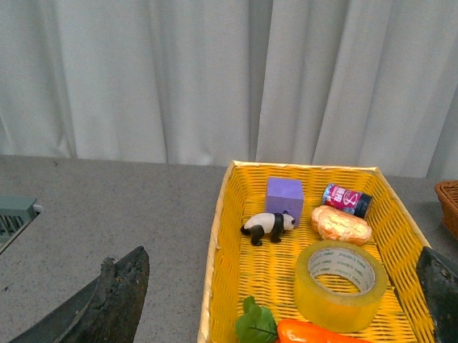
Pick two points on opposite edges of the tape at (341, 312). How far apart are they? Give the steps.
Physical span ≈ 10.2 cm
Edges: (296, 269), (379, 302)
Apparent span = √((379 − 296)² + (302 − 269)²) = 89 px
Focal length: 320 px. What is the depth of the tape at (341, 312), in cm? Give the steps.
Depth = focal length × physical span ÷ apparent span = 320 × 10.2 ÷ 89 = 36.7 cm
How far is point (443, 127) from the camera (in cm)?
69.5
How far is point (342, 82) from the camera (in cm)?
60.7
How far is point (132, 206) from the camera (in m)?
0.593
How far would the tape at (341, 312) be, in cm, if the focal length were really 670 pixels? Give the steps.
Depth = focal length × physical span ÷ apparent span = 670 × 10.2 ÷ 89 = 76.8 cm
